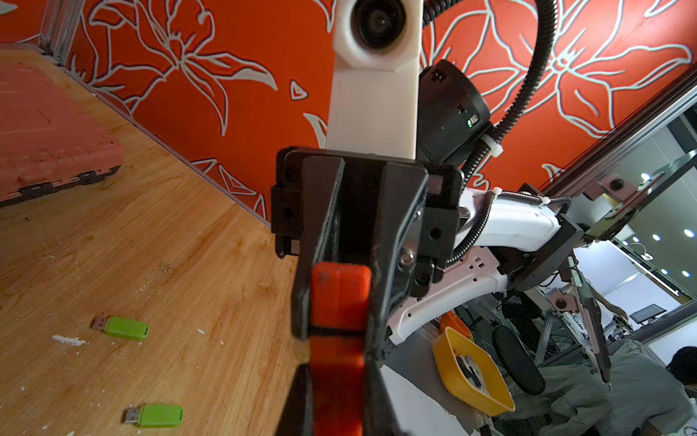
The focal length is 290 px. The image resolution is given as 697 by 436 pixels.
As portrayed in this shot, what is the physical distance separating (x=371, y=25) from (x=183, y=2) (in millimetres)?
634

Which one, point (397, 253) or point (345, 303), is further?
point (397, 253)

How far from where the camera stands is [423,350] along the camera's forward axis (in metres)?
0.788

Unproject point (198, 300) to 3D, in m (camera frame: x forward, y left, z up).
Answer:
(0.438, 0.228, -0.116)

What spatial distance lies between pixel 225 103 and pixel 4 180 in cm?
40.0

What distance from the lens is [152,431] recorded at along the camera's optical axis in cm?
30.7

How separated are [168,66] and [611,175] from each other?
3.240ft

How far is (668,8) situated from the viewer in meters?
0.537

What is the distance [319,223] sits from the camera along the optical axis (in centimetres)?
11.4

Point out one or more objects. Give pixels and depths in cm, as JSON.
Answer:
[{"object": "orange usb drive", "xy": [338, 402], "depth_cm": 8.7}]

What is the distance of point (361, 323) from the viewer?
0.086m

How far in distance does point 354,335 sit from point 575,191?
782mm

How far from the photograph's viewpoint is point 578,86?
1.970ft

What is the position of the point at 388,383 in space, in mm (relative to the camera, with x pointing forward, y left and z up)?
(607, -82, -319)

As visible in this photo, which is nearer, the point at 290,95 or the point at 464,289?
the point at 464,289

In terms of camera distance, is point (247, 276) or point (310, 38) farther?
point (310, 38)

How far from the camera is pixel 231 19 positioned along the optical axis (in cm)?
57.2

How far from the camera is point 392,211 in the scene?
123 mm
